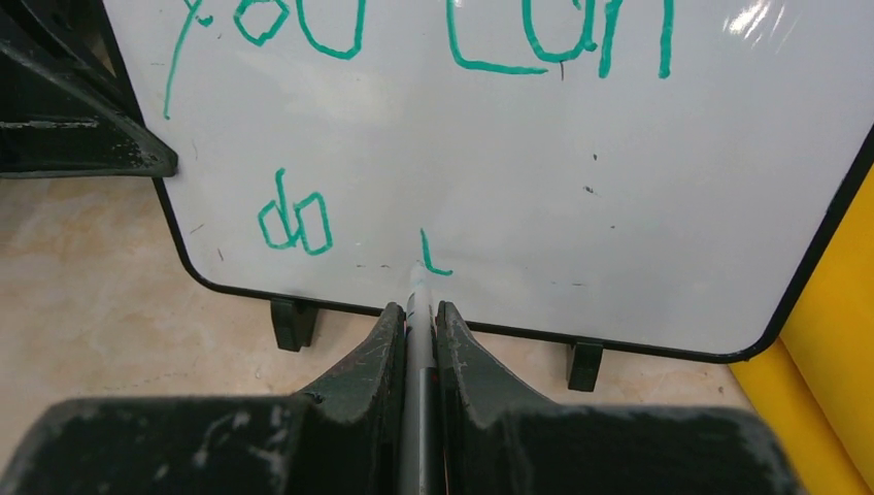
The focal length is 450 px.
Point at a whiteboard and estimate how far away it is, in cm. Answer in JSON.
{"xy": [599, 146], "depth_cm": 17.6}
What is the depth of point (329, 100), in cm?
19.0
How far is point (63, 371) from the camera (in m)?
0.26
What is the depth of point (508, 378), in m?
0.09
